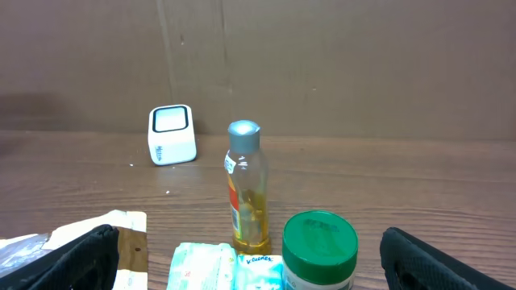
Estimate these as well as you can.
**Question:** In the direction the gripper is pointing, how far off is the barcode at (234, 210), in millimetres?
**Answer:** 159

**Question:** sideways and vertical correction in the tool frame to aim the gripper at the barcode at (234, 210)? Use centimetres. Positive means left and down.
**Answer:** [2.5, 11.5]

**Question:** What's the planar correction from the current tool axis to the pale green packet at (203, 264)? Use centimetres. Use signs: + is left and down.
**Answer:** [5.5, 15.6]

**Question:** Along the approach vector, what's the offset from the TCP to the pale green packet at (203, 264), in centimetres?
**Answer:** 12.3

